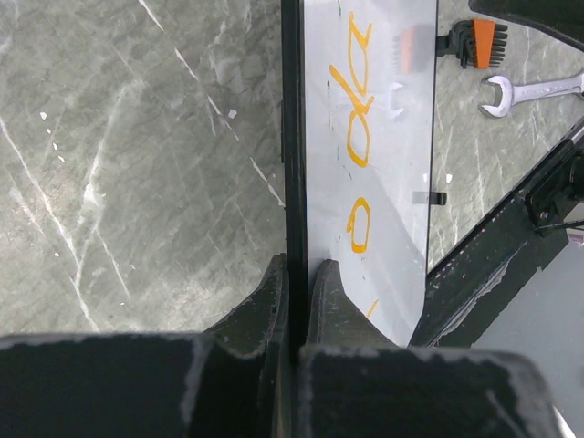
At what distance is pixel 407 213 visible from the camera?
255mm

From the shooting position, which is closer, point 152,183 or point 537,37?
point 152,183

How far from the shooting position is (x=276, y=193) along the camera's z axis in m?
0.34

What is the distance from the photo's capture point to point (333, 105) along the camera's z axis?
0.14 metres

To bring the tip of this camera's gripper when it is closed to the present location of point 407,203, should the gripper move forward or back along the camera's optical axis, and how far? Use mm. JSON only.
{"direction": "forward", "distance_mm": 106}

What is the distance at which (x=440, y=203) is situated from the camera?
16.06 inches

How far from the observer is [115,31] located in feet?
0.93

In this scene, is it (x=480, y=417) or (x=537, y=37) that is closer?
(x=480, y=417)

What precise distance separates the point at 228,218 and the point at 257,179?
4.1 cm

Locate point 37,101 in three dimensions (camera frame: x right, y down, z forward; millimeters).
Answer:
(-166, -77, 272)

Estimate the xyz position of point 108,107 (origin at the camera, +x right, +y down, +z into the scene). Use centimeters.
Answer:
(-12.9, -7.9, 28.8)

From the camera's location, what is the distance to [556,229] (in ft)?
1.61

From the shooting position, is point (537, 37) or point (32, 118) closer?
point (32, 118)

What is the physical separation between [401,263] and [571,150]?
0.40m

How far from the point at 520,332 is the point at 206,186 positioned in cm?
45.4

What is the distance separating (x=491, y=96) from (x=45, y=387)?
1.611ft

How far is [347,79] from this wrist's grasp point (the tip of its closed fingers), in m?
0.07

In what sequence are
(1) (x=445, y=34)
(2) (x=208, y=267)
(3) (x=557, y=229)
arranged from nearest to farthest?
(2) (x=208, y=267) → (1) (x=445, y=34) → (3) (x=557, y=229)

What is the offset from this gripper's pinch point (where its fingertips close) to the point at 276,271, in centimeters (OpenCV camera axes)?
(-1.2, -0.2, -2.4)

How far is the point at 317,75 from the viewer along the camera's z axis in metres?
0.13

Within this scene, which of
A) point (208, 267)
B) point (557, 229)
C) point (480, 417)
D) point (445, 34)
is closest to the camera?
point (480, 417)

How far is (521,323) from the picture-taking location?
19.71 inches

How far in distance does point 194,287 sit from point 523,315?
1.416 feet

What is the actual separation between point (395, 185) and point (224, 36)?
186 mm

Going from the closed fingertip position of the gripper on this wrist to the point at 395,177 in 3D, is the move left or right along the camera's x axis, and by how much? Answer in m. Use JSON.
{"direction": "right", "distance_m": 0.054}

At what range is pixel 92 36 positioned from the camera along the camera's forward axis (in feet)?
0.91

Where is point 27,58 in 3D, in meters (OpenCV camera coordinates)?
(-0.169, -0.103, 0.267)
